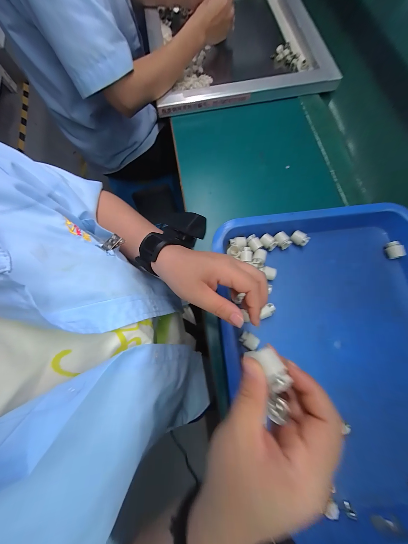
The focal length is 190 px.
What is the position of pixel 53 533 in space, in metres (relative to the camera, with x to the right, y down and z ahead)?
(-0.098, 0.170, 0.124)

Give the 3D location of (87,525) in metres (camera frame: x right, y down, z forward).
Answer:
(-0.087, 0.189, 0.142)

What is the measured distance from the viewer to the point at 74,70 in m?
0.34

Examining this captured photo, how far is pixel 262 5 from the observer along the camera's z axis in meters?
0.56

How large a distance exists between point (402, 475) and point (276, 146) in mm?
663

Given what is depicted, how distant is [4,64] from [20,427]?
2652mm

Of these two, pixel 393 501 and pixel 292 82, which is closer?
pixel 393 501

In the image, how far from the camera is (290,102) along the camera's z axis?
449 millimetres

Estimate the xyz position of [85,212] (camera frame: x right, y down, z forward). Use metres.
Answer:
(-0.158, -0.080, 0.255)

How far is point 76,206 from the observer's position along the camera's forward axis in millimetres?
244

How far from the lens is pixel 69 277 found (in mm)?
169

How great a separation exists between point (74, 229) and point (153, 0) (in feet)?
2.48

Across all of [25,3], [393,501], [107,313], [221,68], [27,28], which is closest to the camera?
[107,313]

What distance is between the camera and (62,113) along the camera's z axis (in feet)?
1.61

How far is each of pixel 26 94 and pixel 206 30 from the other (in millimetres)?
2187

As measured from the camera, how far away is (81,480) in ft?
0.46

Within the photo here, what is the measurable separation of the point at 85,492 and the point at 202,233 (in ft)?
0.83

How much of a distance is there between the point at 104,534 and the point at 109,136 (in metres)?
0.73

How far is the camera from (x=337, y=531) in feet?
0.73

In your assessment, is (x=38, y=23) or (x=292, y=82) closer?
(x=38, y=23)

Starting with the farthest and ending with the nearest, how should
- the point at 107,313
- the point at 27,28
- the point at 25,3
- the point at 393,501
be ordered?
1. the point at 27,28
2. the point at 25,3
3. the point at 393,501
4. the point at 107,313

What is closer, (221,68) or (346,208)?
(346,208)

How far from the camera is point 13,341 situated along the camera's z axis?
5.51 inches
